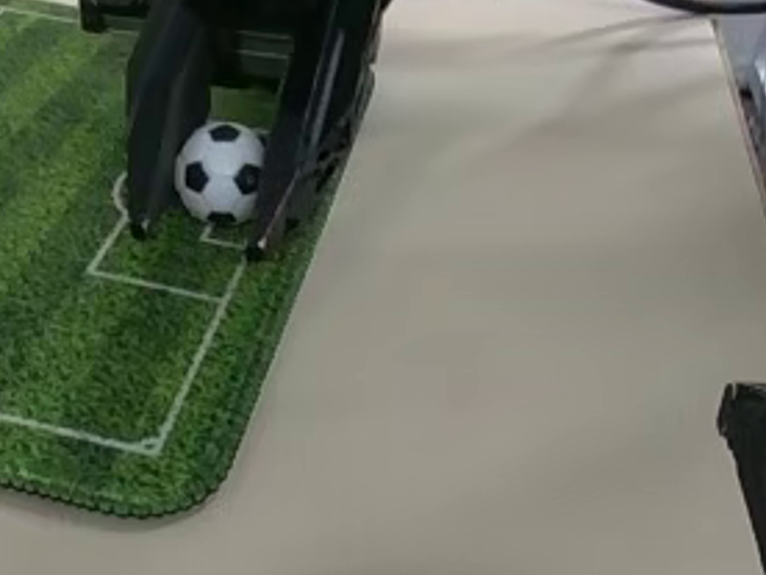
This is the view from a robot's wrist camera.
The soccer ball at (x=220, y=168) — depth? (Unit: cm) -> 24.0 cm.
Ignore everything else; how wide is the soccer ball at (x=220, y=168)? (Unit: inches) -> About 0.7 in.
